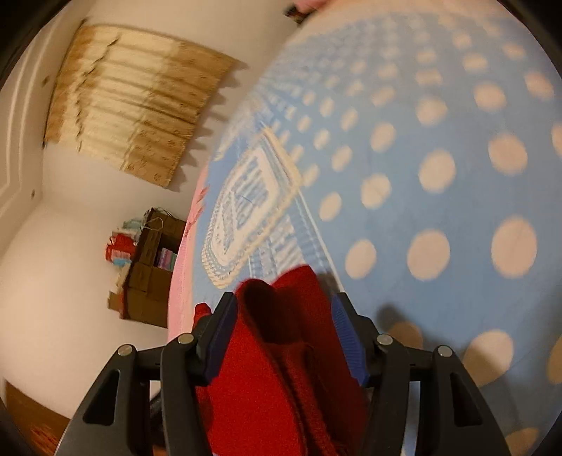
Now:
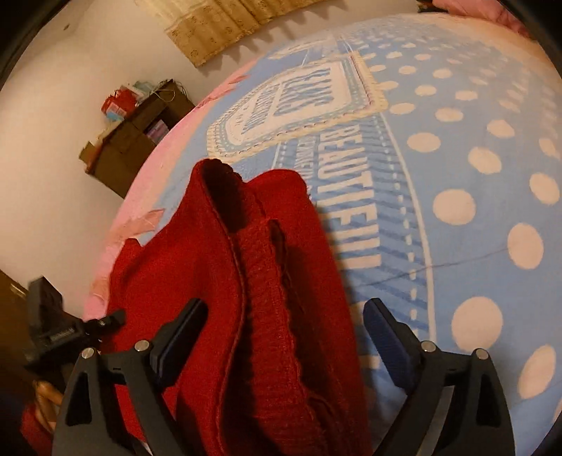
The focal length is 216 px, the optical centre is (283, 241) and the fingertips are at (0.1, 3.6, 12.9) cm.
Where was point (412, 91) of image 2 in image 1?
[313, 147]
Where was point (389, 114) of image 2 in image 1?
[304, 189]
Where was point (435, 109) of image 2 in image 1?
[330, 158]
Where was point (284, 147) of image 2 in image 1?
[252, 260]
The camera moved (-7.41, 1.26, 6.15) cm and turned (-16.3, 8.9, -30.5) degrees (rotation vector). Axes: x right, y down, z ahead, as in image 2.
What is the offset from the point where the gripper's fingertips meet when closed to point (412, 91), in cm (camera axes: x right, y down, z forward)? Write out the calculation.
Same point in image 1: (313, 147)
Lens distortion: too large to triangulate
Depth ≈ 17.1 cm
Right of the camera ≈ 15.2 cm
Down from the camera ≈ -17.6 cm
Offset = (right, down, depth) - fingertips = (15.2, -17.6, 17.1) - (0.1, 3.6, 12.9) = (15.1, -21.2, 4.2) cm
Between the fingers? no
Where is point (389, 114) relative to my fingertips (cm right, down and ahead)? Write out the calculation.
Same point in image 1: (304, 189)
Lens distortion: too large to triangulate
Depth ≈ 17.3 cm
Right of the camera ≈ 10.9 cm
Down from the camera ≈ -12.9 cm
Offset = (right, down, depth) - fingertips = (10.9, -12.9, 17.3) - (0.1, 3.6, 12.9) = (10.8, -16.5, 4.4) cm
Between the fingers? no
